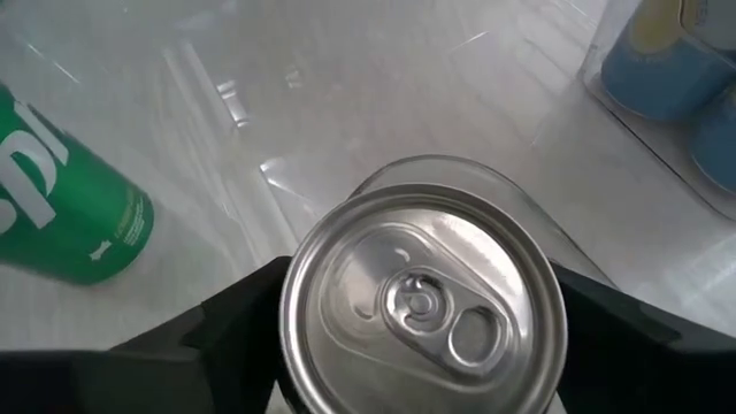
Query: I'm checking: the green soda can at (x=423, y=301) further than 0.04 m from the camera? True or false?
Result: True.
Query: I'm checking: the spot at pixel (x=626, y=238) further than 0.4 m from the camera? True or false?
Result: False.
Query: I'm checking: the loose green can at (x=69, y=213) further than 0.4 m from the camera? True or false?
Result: False.
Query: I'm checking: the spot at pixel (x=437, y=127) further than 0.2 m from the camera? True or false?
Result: True.
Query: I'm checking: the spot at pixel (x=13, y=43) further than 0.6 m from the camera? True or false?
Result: False.
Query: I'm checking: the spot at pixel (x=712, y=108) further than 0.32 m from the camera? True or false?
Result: False.
